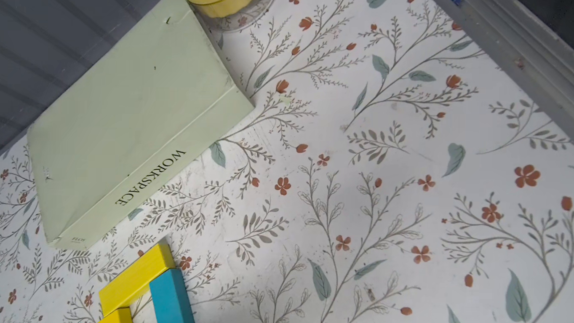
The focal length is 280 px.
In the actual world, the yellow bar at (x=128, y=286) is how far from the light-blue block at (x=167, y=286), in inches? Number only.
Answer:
2.1
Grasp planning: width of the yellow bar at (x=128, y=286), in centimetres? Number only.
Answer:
3.4
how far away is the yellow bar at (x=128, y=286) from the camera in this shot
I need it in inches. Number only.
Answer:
11.7
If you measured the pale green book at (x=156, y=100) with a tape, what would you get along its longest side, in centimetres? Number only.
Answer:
27.0
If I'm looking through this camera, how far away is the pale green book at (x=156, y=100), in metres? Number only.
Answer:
0.311
